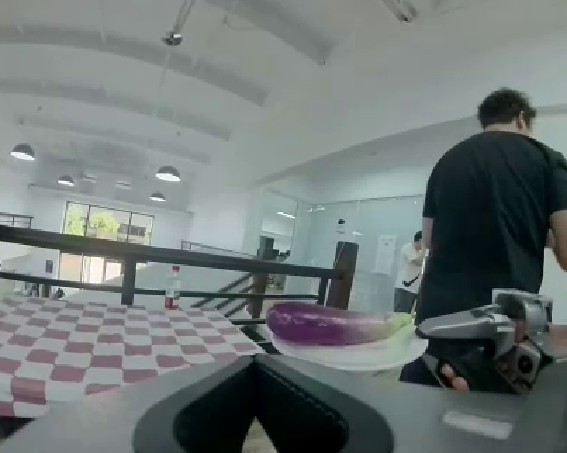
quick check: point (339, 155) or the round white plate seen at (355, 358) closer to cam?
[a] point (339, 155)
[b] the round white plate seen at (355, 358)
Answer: [b]
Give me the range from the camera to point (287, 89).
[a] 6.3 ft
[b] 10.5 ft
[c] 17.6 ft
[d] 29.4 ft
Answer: [b]
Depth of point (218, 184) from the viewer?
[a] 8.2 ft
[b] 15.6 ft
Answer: [b]
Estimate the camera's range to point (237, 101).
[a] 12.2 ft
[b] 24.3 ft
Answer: [a]
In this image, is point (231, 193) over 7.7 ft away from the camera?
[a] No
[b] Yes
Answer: [b]
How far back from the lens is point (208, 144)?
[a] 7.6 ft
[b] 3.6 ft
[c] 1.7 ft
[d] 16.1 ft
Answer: [d]
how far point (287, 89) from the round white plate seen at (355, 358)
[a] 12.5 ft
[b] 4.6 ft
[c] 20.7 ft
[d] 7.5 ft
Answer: [a]
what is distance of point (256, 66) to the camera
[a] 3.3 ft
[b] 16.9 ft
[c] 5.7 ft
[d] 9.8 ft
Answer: [d]
